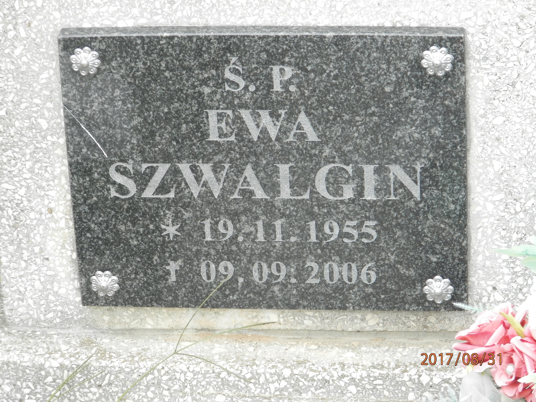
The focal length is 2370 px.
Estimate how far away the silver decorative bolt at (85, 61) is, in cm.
234.4
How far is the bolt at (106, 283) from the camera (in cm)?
244.7
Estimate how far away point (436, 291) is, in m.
2.401
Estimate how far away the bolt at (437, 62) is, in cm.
230.2
